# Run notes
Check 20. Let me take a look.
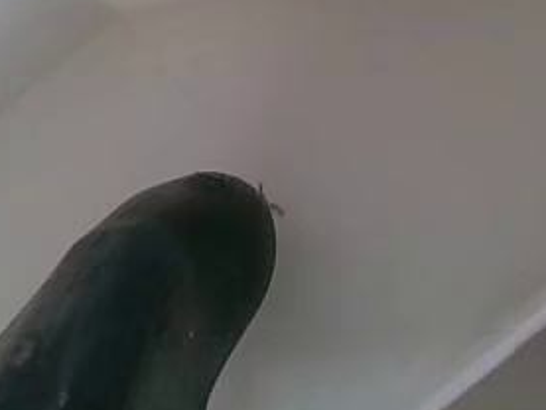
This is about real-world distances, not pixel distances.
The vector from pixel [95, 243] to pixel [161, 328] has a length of 17 mm.
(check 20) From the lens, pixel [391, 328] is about 101 mm away.
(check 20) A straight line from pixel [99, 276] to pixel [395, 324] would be 44 mm long.
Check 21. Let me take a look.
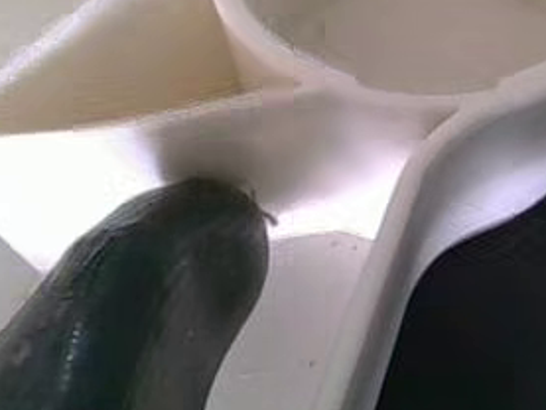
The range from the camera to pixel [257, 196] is 98 mm.
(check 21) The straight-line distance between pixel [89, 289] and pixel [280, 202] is 35 mm.
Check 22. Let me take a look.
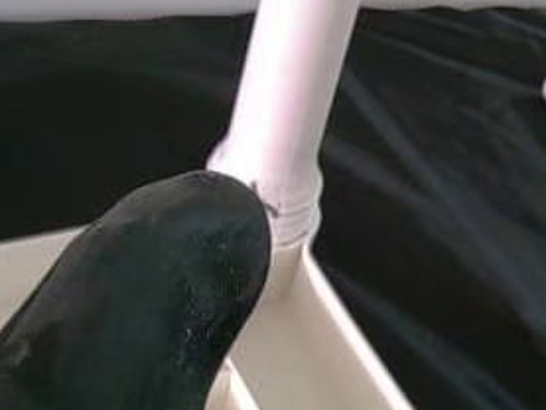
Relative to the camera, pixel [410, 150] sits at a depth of 485 mm.
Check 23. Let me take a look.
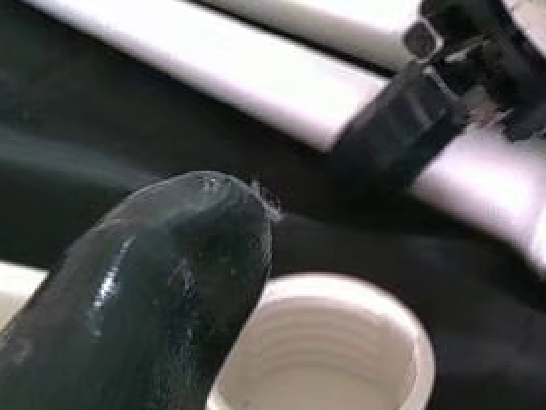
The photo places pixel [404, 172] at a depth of 251 mm.
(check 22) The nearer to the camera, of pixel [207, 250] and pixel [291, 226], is pixel [207, 250].
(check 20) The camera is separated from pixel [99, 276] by 70 mm.
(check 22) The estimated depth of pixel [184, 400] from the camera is 76 mm.
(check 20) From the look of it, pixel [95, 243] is 83 mm from the camera.
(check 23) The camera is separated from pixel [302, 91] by 279 mm.
